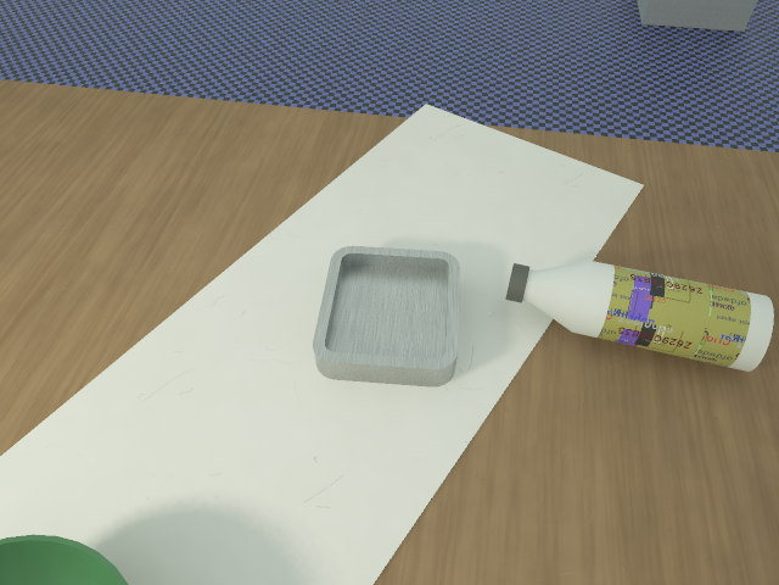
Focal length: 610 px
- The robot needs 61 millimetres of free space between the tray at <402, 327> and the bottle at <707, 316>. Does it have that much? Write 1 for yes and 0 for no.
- 0
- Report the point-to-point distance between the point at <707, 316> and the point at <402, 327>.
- Approximately 222 millimetres.
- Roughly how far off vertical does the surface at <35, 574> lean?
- Approximately 35°.
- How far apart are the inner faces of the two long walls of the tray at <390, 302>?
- Approximately 90 millimetres.
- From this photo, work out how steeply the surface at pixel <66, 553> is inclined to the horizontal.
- Approximately 69°.
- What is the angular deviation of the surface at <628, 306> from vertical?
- Approximately 47°.
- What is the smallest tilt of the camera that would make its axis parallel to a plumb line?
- Approximately 41°.
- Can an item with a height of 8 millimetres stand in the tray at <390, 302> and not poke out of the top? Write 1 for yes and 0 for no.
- 1
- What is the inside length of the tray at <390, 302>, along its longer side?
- Approximately 103 millimetres.
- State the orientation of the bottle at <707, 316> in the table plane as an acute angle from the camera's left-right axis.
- Approximately 17°.
